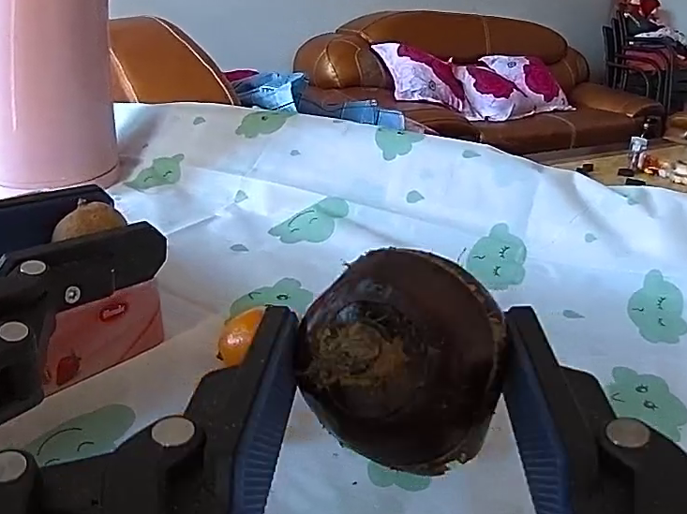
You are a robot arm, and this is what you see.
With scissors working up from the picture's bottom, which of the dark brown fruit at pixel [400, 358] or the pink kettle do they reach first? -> The dark brown fruit.
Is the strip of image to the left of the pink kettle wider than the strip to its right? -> No.
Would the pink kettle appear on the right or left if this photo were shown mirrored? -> Right.
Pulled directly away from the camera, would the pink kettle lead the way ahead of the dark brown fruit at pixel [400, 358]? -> Yes.
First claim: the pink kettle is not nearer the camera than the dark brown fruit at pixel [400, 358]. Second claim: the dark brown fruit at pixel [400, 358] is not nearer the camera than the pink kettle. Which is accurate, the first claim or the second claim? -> The first claim.
